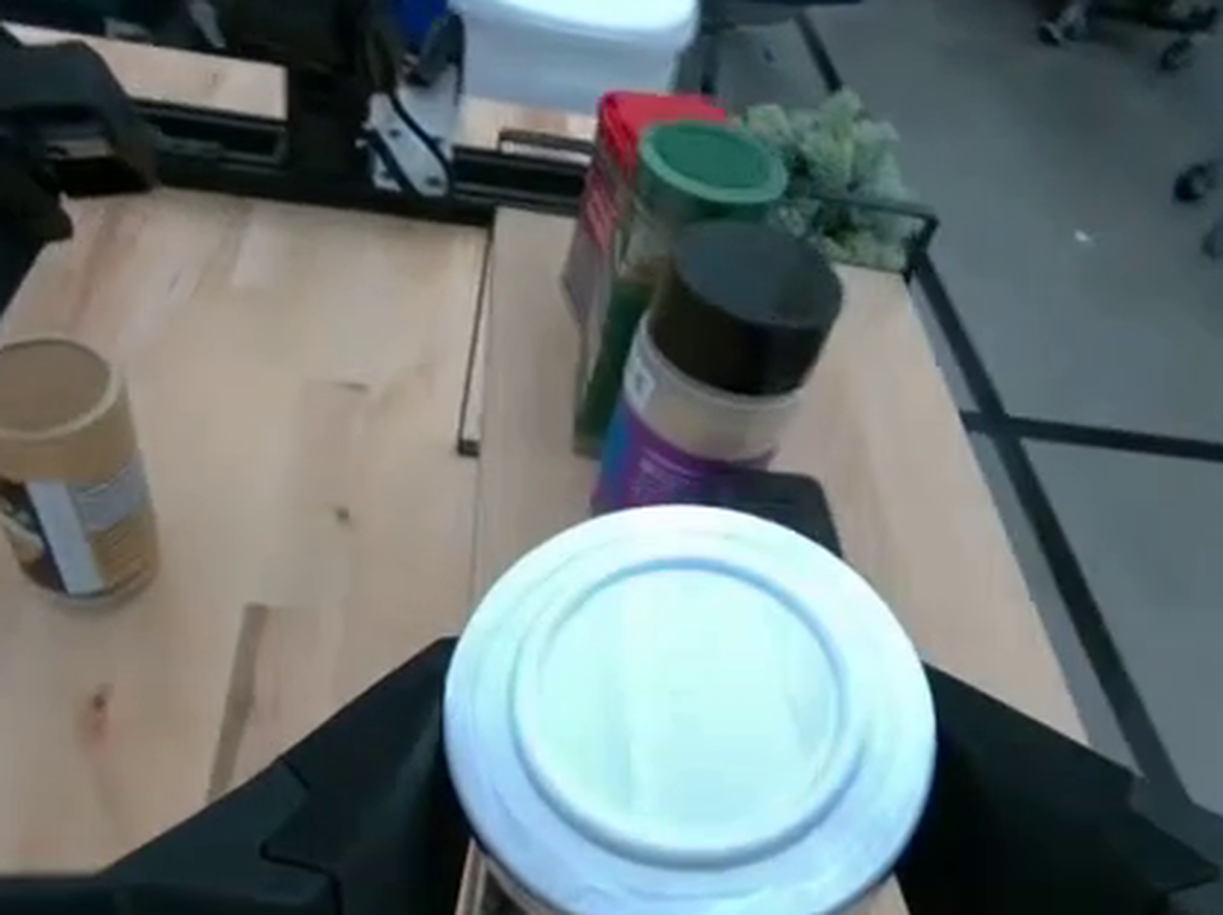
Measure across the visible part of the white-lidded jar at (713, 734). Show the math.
True span ≈ 4.3 cm
Edges: (485, 849), (905, 639)
Span in the image = √((905 − 485)² + (849 − 639)²) = 470 px
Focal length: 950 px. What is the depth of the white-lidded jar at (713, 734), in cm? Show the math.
Depth = focal length × true span / span in the image = 950 × 4.3 / 470 = 8.7 cm
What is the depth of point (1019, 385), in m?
2.22
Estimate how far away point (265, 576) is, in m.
0.45
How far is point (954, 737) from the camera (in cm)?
8.4
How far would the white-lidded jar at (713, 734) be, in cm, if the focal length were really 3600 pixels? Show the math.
Depth = focal length × true span / span in the image = 3600 × 4.3 / 470 = 32.9 cm
